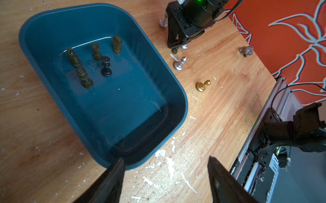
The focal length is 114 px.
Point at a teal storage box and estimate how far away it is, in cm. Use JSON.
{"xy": [123, 105], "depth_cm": 22.4}
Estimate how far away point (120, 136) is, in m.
0.207
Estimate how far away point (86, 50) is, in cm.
22.7
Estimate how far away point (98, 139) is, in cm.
18.8
